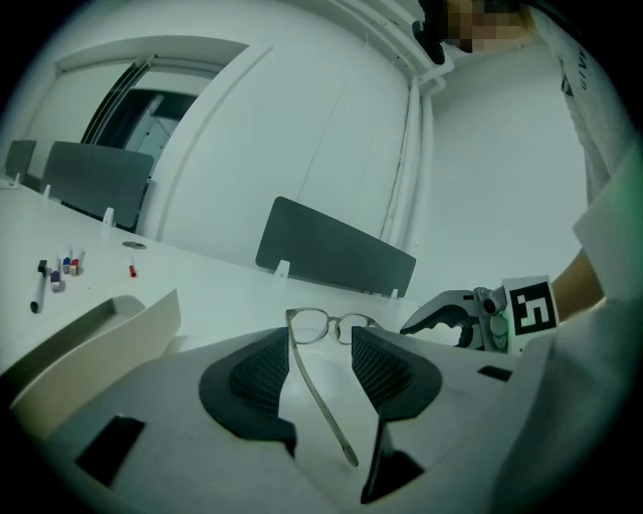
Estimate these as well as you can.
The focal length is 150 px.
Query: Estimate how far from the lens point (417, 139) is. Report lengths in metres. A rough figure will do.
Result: Looks like 0.93m.
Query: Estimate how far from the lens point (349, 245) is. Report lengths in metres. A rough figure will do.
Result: Looks like 0.61m.
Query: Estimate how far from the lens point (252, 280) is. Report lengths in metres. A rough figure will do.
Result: Looks like 0.38m.
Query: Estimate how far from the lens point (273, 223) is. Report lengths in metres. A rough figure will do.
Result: Looks like 0.47m.
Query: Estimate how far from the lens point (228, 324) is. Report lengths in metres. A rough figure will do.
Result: Looks like 0.17m.
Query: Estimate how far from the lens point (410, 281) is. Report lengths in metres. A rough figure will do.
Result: Looks like 0.93m.
